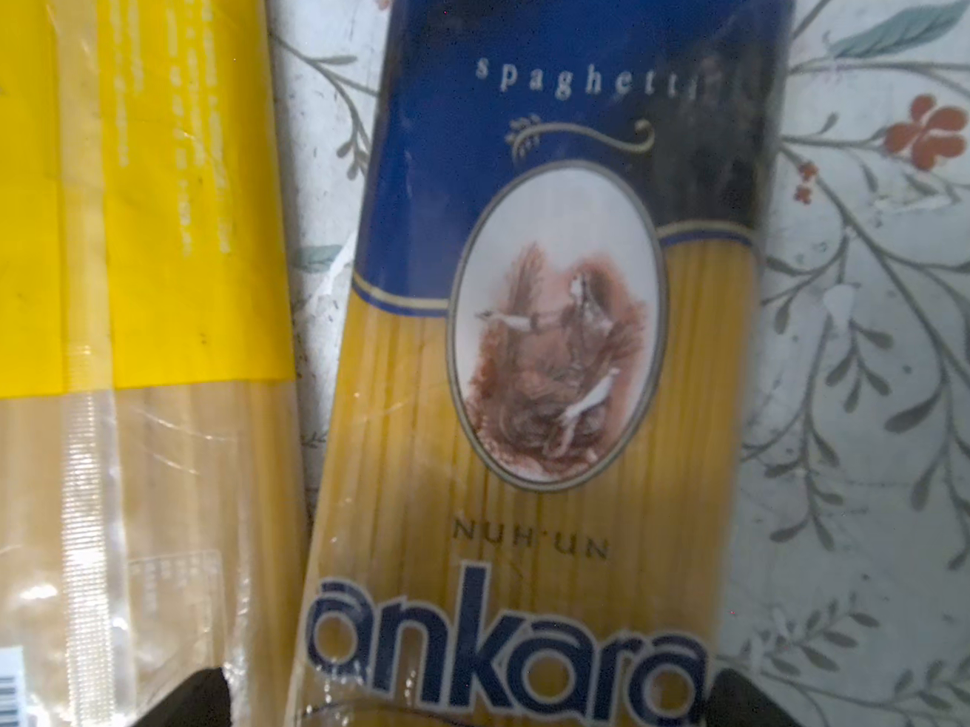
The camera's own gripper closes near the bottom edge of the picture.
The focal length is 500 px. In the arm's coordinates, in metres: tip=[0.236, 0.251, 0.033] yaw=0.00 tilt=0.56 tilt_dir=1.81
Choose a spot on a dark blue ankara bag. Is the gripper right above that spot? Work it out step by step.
Dark blue ankara bag: pixel (519, 443)
Where the gripper would land: (461, 698)
Gap right in the picture ≈ 0.012 m
Gap up in the picture ≈ 0.045 m
Picture right, in the arm's axes = (cos(yaw), sin(yaw)) = (cos(0.00), sin(0.00)) = (1.000, 0.000)
Picture up, in the arm's axes = (-sin(yaw), cos(yaw)) = (0.000, 1.000)
Move = gap right × picture right + gap up × picture up = 0.012 × (1.000, 0.000) + 0.045 × (0.000, 1.000) = (0.012, 0.045) m
Target = tip + move = (0.236, 0.251) + (0.012, 0.045) = (0.248, 0.296) m
Length of the move = √(0.012² + 0.045²) = 0.047 m
Lined up (within 0.02 m)? 0.047 ≥ 0.02, so no
